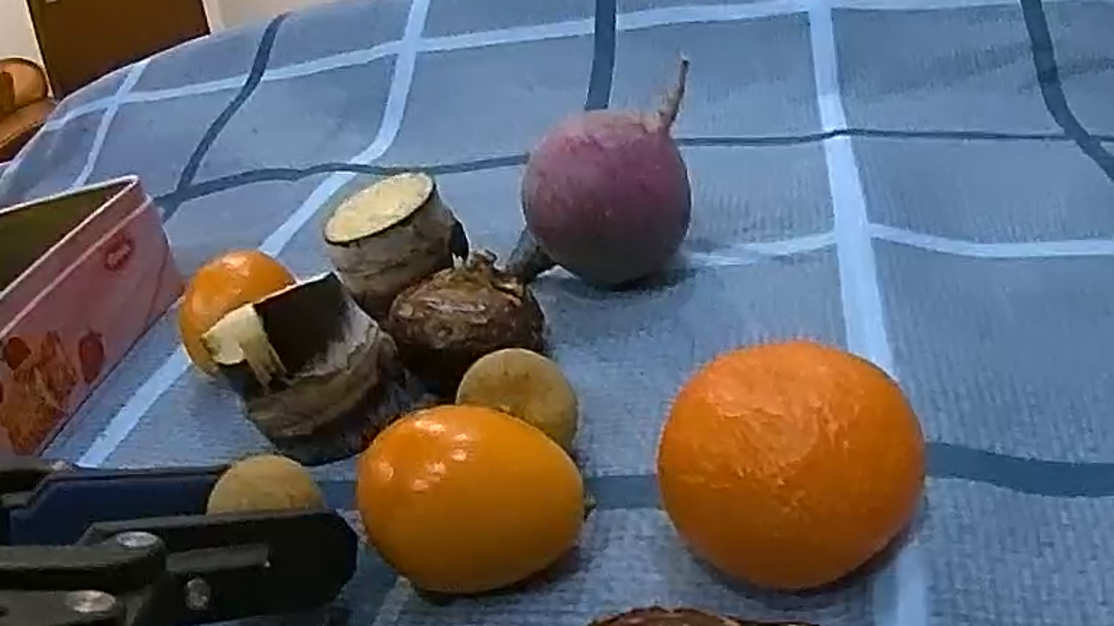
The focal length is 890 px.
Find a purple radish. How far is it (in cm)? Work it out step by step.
Pixel: (602, 193)
Opposite edges: (528, 159), (688, 176)
Apparent size = √((688 - 528)² + (176 - 159)²) = 161 px
Physical size ≈ 4.4 cm
Depth = focal length · physical size / apparent size = 890 · 4.4 / 161 = 24.3 cm
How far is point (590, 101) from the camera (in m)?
0.386
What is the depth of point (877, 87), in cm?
37.1
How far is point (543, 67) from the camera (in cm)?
40.0
